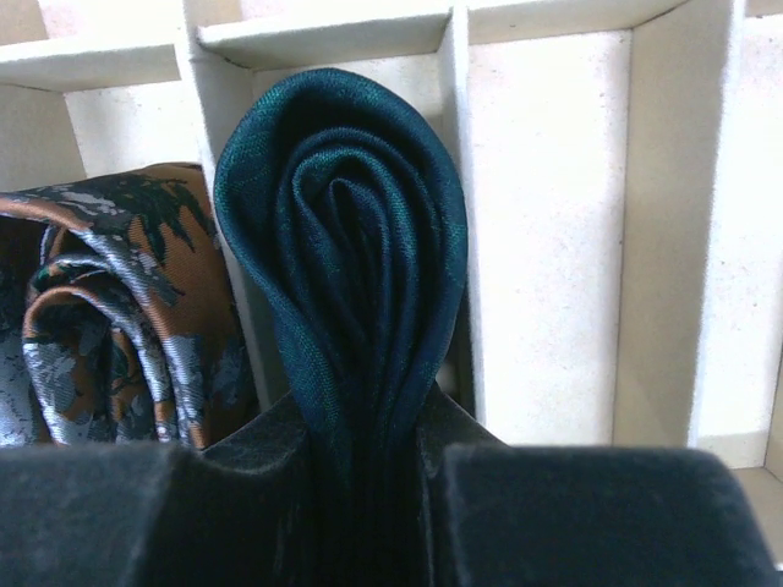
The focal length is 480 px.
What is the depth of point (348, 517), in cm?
8.6
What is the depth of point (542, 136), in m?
0.150
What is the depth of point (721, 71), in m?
0.107
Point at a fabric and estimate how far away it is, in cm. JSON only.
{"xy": [340, 202], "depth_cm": 8.9}
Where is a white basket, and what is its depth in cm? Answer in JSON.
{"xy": [609, 129], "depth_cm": 14.9}
